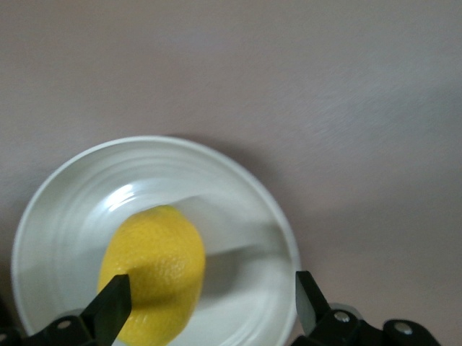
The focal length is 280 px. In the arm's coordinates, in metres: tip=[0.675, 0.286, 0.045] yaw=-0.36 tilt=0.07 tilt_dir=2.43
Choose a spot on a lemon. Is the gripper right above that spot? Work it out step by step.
Lemon: at (155, 267)
Where the gripper would land: (220, 253)
Gap right in the image ≈ -0.033 m
Gap up in the image ≈ 0.008 m (measured parallel to the ground, though from here the point appears below the landing spot)
Image right, in the arm's axes = (cos(yaw), sin(yaw)) = (cos(-0.36), sin(-0.36)) = (0.936, -0.352)
Image up, in the arm's axes = (-sin(yaw), cos(yaw)) = (0.352, 0.936)
Move = gap right · image right + gap up · image up = -0.033 · (0.936, -0.352) + 0.008 · (0.352, 0.936) = (-0.028, 0.019) m
Target = tip + move = (0.675, 0.286) + (-0.028, 0.019) = (0.647, 0.305) m
Length of the move = √((-0.028)² + 0.019²) = 0.034 m
Lined up (within 0.02 m)? 0.034 ≥ 0.02, so no
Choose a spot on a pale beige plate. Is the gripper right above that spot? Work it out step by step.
Pale beige plate: at (238, 210)
Where the gripper would land: (220, 253)
Gap right in the image ≈ 0.013 m
Gap up in the image ≈ 0.031 m
Image right, in the arm's axes = (cos(yaw), sin(yaw)) = (cos(-0.36), sin(-0.36)) = (0.936, -0.352)
Image up, in the arm's axes = (-sin(yaw), cos(yaw)) = (0.352, 0.936)
Move = gap right · image right + gap up · image up = 0.013 · (0.936, -0.352) + 0.031 · (0.352, 0.936) = (0.023, 0.024) m
Target = tip + move = (0.675, 0.286) + (0.023, 0.024) = (0.698, 0.310) m
Length of the move = √(0.023² + 0.024²) = 0.033 m
Lined up (within 0.02 m)? 0.033 ≥ 0.02, so no
